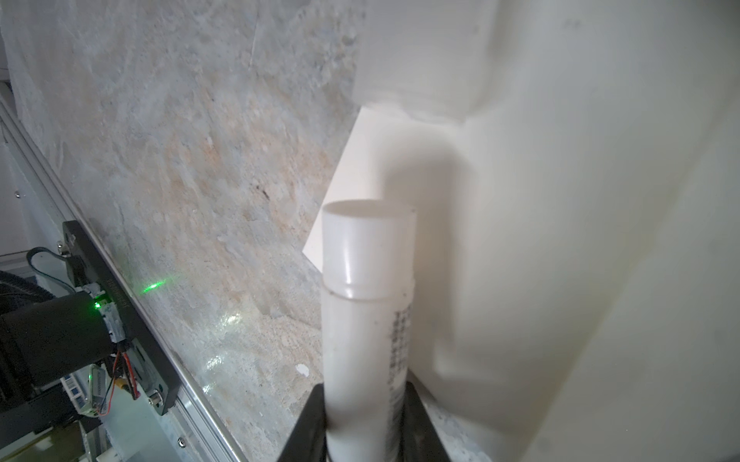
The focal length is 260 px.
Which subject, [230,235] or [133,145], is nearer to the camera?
[230,235]

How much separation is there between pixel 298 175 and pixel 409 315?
66mm

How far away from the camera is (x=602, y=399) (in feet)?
0.219

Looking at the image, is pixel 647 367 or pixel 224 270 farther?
pixel 224 270

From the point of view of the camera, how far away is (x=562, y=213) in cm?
6.1

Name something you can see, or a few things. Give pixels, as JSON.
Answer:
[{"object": "white tube", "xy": [366, 299]}]

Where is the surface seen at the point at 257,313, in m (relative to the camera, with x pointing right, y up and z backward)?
(-0.054, -0.033, -0.141)

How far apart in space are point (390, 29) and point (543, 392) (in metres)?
0.105

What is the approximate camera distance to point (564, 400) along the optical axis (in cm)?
7.2

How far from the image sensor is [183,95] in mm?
127

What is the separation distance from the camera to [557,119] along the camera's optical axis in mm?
58

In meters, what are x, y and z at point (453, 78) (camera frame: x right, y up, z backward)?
(0.025, 0.041, -0.066)

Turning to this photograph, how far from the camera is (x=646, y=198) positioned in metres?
0.054

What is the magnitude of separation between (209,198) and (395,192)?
0.350 feet

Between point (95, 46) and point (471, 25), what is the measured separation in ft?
0.726

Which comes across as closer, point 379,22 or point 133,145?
point 379,22

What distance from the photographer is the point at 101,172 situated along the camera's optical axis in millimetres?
207

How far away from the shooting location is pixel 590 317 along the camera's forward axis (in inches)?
2.51
